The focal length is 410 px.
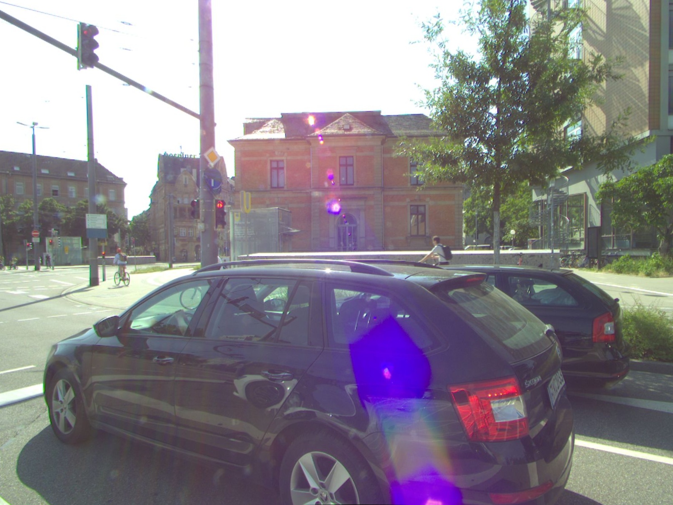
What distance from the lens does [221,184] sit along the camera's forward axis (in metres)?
12.2

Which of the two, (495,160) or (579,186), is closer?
(495,160)

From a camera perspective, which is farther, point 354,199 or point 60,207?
point 60,207

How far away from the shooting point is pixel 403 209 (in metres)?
35.8

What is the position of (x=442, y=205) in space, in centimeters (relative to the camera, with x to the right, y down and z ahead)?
(923, -395, 3556)

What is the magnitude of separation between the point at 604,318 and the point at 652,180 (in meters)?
22.7

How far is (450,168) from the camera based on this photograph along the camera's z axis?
7.23 meters

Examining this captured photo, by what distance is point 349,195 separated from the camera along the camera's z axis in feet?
116

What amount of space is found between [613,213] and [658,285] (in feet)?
41.3

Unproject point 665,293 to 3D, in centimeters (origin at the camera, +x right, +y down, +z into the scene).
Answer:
(1139, 134, 1378)

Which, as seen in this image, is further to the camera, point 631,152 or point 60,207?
point 60,207

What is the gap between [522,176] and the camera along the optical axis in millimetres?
7053

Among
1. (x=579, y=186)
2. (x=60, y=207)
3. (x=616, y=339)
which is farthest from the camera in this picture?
(x=60, y=207)

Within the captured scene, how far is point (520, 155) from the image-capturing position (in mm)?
6415

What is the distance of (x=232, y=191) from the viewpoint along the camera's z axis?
121 ft

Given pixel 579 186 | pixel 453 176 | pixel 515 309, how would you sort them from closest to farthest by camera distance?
pixel 515 309 → pixel 453 176 → pixel 579 186

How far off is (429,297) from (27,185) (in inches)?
3723

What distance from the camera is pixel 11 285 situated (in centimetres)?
2255

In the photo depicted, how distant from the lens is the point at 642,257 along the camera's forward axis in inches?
952

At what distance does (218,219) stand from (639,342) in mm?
10113

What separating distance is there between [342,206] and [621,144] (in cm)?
2955

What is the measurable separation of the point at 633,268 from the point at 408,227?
1787 cm

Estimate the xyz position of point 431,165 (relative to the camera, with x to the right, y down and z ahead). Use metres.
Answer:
(1.97, -1.73, 8.47)
